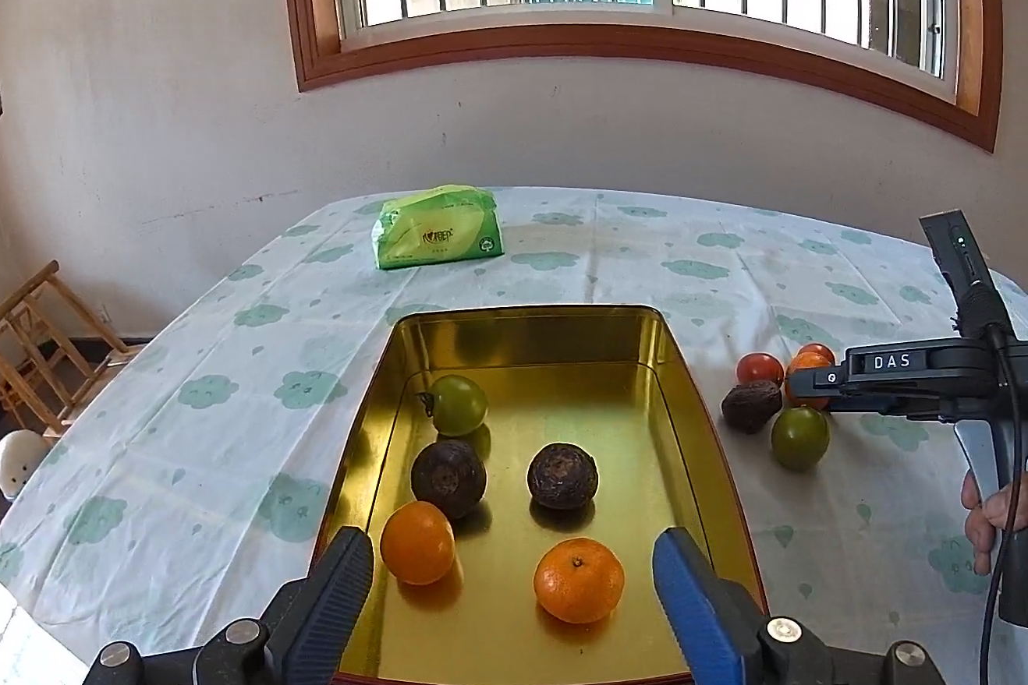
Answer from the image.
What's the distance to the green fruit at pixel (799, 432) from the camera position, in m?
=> 0.245 m
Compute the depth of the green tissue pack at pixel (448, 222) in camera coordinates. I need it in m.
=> 0.470 m
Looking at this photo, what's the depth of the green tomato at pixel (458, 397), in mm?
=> 279 mm
